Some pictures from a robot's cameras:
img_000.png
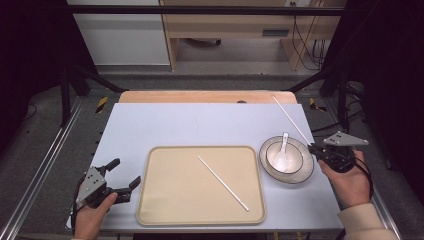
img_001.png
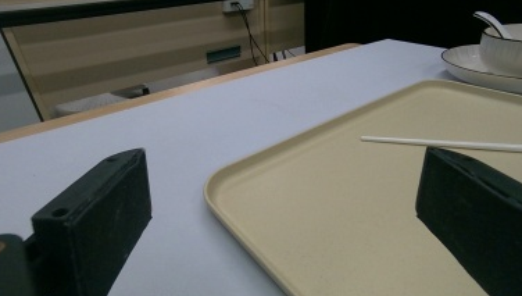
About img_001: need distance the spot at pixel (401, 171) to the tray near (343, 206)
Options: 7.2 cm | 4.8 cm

7.2 cm

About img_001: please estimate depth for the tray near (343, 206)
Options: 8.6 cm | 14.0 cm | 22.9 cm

22.9 cm

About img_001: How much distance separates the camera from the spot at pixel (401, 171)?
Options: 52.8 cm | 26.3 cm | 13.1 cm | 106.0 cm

26.3 cm

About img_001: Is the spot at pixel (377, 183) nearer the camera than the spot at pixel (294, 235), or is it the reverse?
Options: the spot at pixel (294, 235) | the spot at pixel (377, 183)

the spot at pixel (294, 235)

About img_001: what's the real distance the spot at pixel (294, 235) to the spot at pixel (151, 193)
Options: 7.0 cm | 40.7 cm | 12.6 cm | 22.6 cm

12.6 cm

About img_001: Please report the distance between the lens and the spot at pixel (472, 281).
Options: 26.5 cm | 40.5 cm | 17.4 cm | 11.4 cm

17.4 cm

